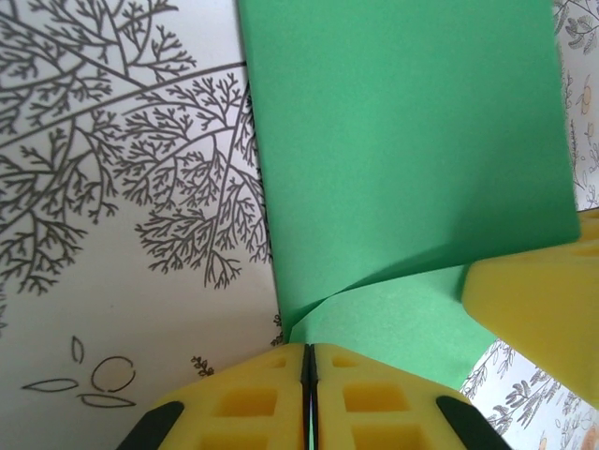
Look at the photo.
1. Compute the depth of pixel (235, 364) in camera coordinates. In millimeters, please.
84mm
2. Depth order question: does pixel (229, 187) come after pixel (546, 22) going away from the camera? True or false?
False
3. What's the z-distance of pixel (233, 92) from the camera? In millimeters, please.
74mm
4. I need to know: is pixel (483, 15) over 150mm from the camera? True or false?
False
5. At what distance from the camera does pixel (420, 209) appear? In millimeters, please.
110mm
